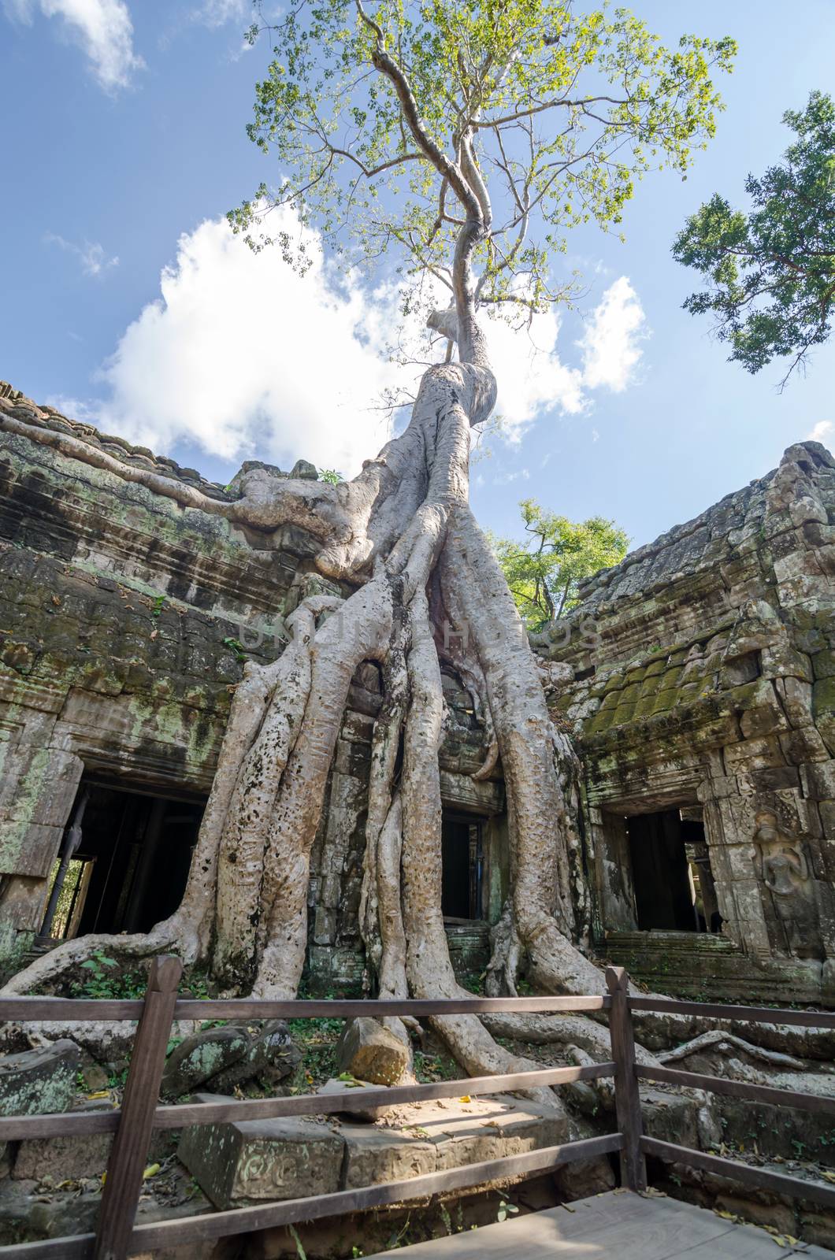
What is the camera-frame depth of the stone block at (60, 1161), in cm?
221.3
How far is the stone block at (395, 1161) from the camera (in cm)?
204.5
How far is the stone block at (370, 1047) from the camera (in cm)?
261.7
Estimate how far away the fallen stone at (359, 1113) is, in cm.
240.4
